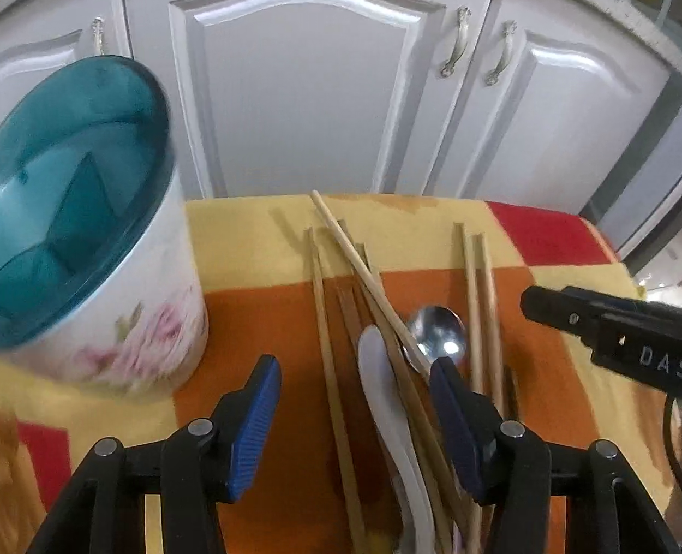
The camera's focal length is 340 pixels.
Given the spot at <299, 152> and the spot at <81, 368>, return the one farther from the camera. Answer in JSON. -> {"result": "spot at <299, 152>"}
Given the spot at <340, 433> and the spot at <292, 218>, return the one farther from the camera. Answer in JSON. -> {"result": "spot at <292, 218>"}
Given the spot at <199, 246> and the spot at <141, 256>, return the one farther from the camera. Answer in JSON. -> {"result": "spot at <199, 246>"}
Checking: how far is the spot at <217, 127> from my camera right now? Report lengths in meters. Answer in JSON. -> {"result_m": 0.419}
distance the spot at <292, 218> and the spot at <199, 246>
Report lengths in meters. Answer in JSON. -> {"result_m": 0.070}
